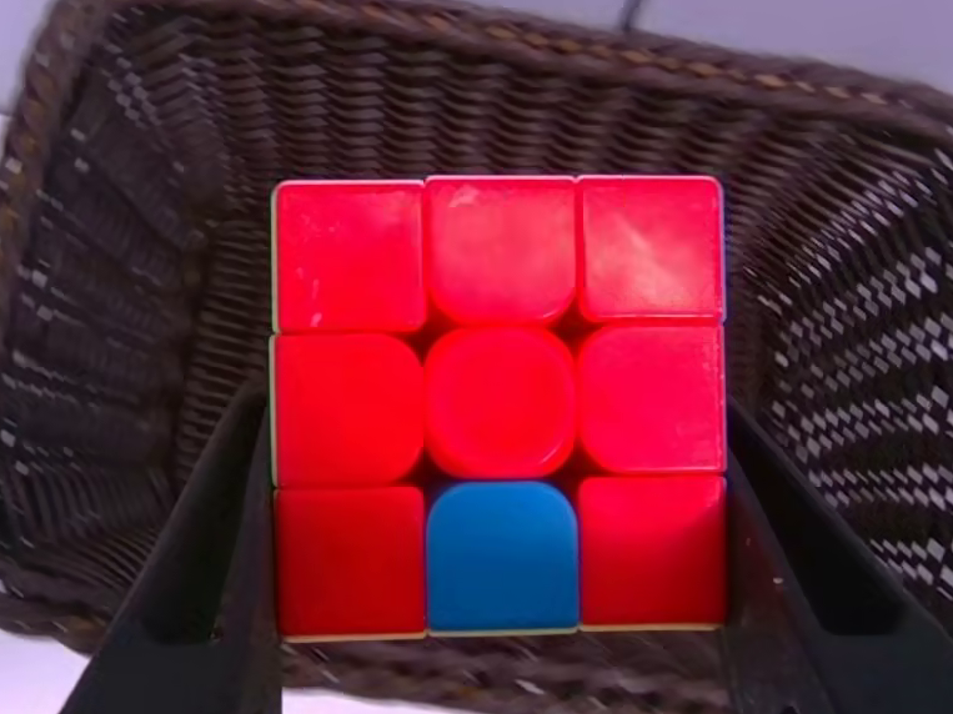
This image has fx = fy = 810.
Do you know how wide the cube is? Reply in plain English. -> The cube has a width of 0.020m.
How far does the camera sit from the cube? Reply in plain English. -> The cube is at a depth of 0.106m.
